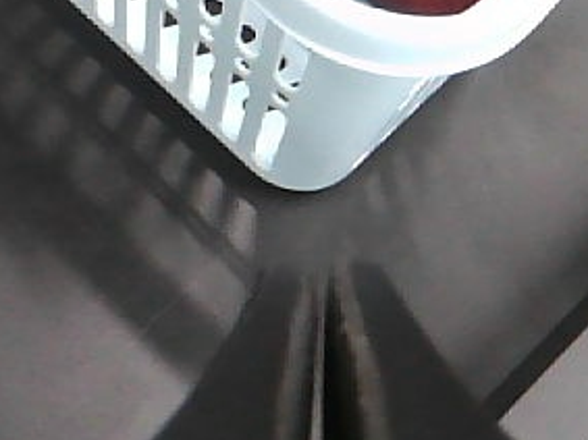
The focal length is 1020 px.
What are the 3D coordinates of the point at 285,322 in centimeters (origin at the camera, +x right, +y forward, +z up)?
(-0.1, 10.2, -1.0)

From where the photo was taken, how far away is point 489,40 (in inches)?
10.12

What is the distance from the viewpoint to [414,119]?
413mm

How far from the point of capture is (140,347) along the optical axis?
352mm

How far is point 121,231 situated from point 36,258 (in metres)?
0.030

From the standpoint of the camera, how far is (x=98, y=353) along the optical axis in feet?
1.143

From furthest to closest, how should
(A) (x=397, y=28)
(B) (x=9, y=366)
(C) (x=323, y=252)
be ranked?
1. (C) (x=323, y=252)
2. (B) (x=9, y=366)
3. (A) (x=397, y=28)

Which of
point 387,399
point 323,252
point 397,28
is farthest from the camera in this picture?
point 323,252

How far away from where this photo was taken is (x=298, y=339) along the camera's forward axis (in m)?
0.099

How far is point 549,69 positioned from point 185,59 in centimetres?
17.2

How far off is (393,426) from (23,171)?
1.002ft

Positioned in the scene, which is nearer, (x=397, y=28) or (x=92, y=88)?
(x=397, y=28)

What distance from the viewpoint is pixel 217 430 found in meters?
0.084

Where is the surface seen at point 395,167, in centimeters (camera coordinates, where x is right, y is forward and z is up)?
(4.0, 40.2, 2.0)

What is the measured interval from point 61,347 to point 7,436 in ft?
0.102

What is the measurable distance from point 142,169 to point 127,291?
0.047m

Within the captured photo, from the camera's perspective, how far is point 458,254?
1.289 ft

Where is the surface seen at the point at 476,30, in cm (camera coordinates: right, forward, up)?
(4.6, 25.5, 4.8)

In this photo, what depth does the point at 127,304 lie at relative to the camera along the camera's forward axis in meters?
0.358

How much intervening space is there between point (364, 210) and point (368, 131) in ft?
0.198

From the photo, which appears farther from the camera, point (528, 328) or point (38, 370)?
point (528, 328)

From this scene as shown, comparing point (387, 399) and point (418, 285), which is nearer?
point (387, 399)

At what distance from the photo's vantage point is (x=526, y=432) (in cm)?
31.1
